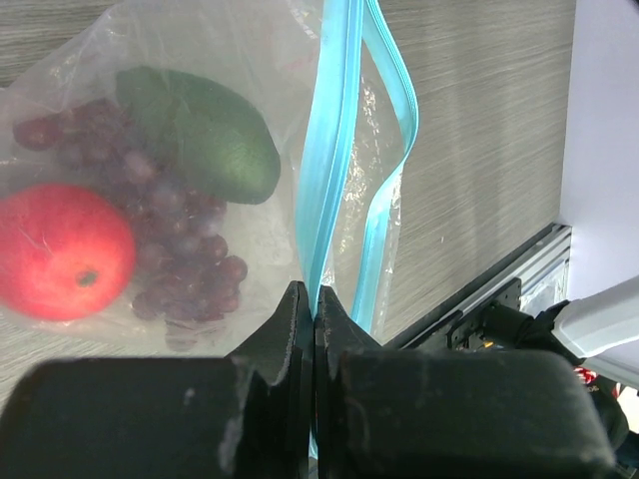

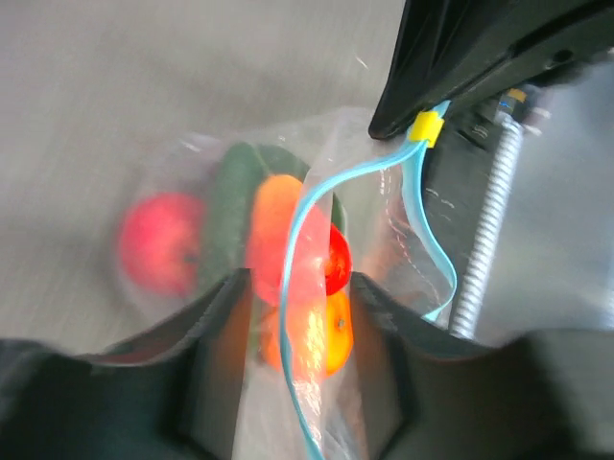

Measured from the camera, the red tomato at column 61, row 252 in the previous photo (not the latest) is 9.6 inches away.
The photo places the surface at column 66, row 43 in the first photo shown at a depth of 9.2 inches.
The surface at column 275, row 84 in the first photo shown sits 13.2 inches from the camera.
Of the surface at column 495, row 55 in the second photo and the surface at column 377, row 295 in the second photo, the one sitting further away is the surface at column 495, row 55 in the second photo.
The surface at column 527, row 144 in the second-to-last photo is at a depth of 23.6 inches.
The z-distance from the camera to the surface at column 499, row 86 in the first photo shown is 20.5 inches.
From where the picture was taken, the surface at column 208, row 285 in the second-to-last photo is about 13.0 inches away.
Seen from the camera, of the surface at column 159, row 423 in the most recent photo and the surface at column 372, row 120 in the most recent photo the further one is the surface at column 372, row 120 in the most recent photo.
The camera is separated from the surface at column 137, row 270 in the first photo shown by 11.4 inches.
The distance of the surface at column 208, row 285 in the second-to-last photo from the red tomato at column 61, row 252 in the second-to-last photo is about 4.5 inches.
